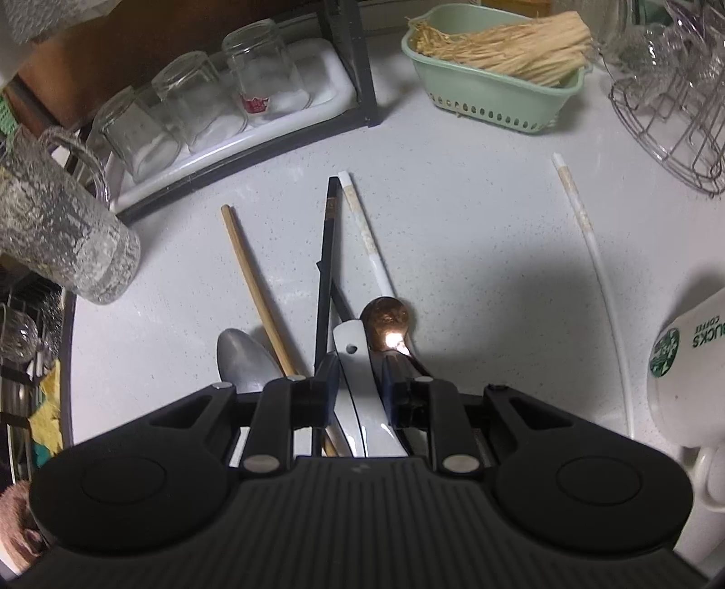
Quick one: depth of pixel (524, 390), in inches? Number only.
6
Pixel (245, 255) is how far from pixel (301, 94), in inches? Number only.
6
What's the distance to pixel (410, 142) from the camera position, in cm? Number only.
24
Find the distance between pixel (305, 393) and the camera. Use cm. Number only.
10
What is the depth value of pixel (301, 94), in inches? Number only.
10
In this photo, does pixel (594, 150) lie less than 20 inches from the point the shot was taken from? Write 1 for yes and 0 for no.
1
